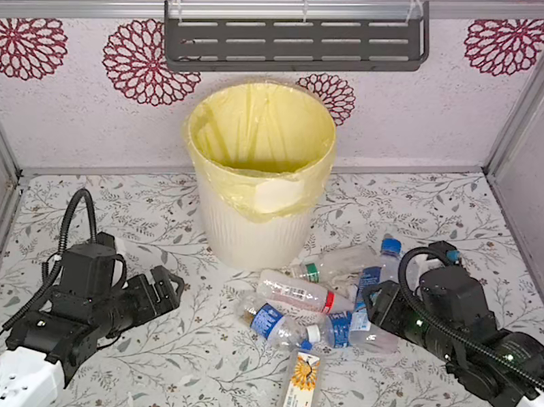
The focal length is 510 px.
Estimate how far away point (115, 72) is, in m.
1.076
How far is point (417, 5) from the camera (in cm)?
93.0
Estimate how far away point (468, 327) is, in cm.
57.4
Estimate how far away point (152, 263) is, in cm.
106.6
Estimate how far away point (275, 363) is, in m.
0.926
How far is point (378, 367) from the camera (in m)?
0.920
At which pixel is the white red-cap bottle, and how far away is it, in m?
(299, 289), 0.960 m
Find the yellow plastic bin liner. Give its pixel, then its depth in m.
(263, 149), 1.079 m
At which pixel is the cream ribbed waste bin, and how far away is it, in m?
(262, 188), 0.826 m
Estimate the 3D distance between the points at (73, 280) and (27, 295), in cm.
47.5
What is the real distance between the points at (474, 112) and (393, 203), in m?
0.275
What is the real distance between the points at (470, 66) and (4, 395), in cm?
105.4
